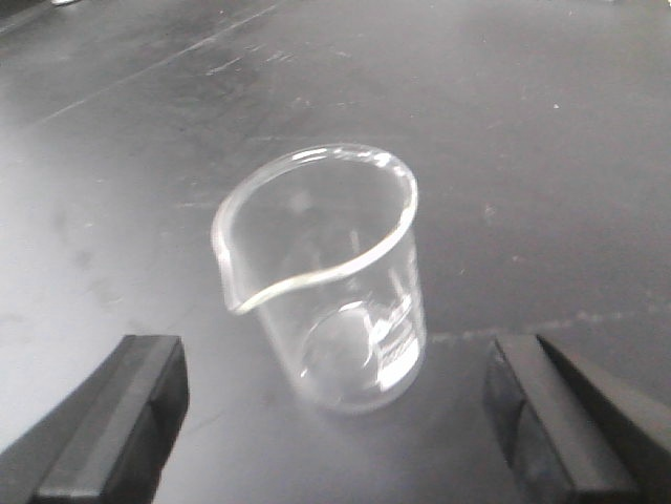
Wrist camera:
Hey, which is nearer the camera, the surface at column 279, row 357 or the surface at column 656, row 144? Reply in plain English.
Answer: Of the surface at column 279, row 357 and the surface at column 656, row 144, nearest the camera position is the surface at column 279, row 357.
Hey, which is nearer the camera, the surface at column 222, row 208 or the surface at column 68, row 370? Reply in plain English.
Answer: Of the surface at column 222, row 208 and the surface at column 68, row 370, nearest the camera position is the surface at column 68, row 370.
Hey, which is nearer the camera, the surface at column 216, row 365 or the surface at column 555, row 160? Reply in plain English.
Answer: Of the surface at column 216, row 365 and the surface at column 555, row 160, nearest the camera position is the surface at column 216, row 365.
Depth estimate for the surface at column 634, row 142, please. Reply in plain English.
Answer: The scene depth at the surface at column 634, row 142 is 24.3 centimetres.
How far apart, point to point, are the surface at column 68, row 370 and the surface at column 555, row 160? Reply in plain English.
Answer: Taking depth into account, the surface at column 68, row 370 and the surface at column 555, row 160 are 23.2 centimetres apart.
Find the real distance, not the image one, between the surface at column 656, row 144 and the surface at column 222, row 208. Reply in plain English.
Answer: The surface at column 656, row 144 and the surface at column 222, row 208 are 20.9 centimetres apart.
